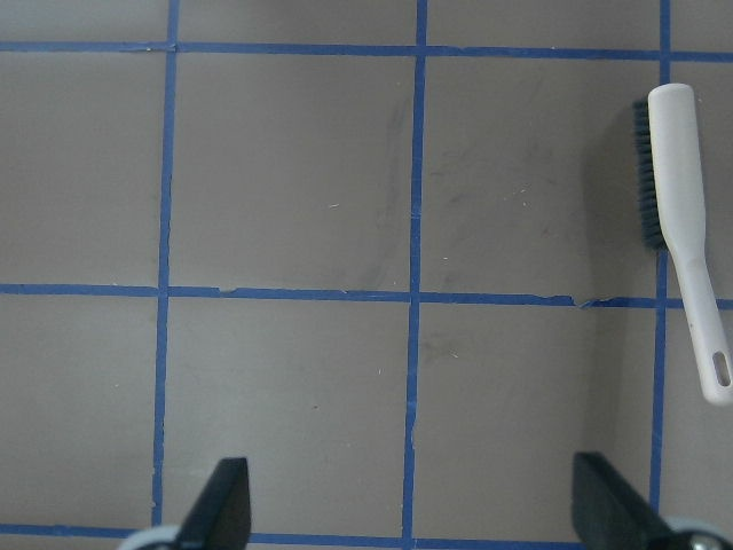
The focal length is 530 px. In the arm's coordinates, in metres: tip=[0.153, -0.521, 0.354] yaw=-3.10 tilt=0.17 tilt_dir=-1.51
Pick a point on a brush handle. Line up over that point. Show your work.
Brush handle: pixel (672, 119)
Where the gripper would land: (386, 359)
Offset right in the picture ≈ 0.250 m
Offset up in the picture ≈ 0.208 m
Picture right, in the arm's axes = (cos(yaw), sin(yaw)) = (cos(-3.10), sin(-3.10)) = (-0.999, -0.042)
Picture up, in the arm's axes = (-sin(yaw), cos(yaw)) = (0.042, -0.999)
Move = offset right · picture right + offset up · picture up = 0.250 · (-0.999, -0.042) + 0.208 · (0.042, -0.999) = (-0.241, -0.218) m
Goal = tip + move = (0.153, -0.521) + (-0.241, -0.218) = (-0.088, -0.739) m
Length of the move = √((-0.241)² + (-0.218)²) = 0.325 m
Lined up already (within 0.02 m)? 0.325 ≥ 0.02, so no
